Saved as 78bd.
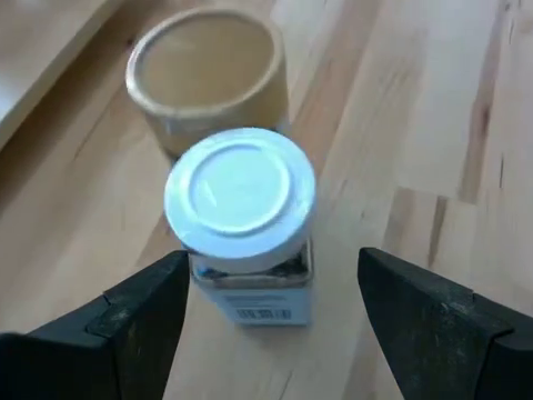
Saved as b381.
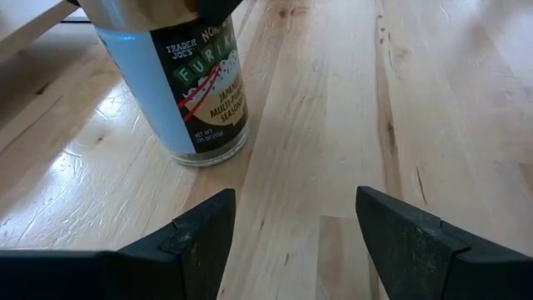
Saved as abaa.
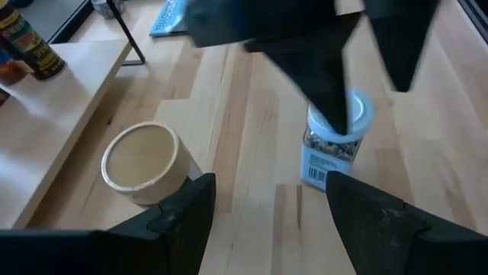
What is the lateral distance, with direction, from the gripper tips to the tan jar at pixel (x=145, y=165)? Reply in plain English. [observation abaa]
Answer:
I'd say 8.5 cm left.
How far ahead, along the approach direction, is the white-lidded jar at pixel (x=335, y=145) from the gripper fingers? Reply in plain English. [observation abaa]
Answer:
Approximately 7.3 cm.
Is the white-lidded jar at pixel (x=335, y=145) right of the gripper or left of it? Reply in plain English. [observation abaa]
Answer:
Right!
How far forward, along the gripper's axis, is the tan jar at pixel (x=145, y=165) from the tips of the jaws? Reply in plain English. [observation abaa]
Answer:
Looks like 6.9 cm.
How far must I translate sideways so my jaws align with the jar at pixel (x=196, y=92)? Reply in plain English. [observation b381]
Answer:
Close to 4.4 cm left.
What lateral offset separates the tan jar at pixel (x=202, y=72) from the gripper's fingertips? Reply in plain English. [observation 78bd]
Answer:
About 2.4 cm left, I think.
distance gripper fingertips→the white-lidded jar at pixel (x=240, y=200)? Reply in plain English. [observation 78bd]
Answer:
The white-lidded jar at pixel (x=240, y=200) is 2.3 cm away.
